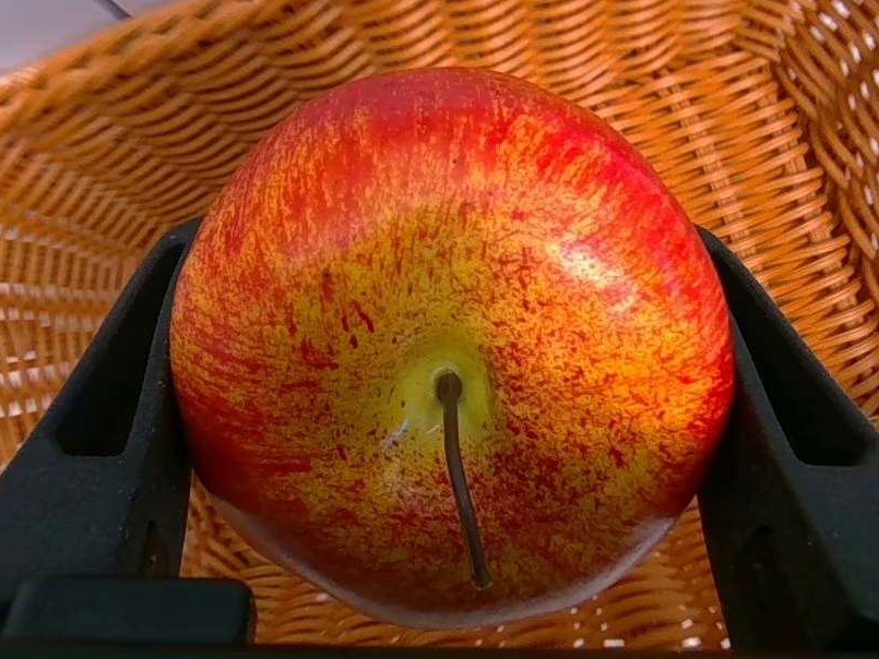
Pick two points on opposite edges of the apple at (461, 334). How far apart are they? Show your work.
True span ~ 7.2 cm
Edges: (314, 583), (592, 113)
Span in pixels = sqrt((592 - 314)**2 + (583 - 113)**2) = 546 px
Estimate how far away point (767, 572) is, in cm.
8.0
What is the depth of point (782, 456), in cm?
8.0
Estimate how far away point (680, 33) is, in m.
0.23
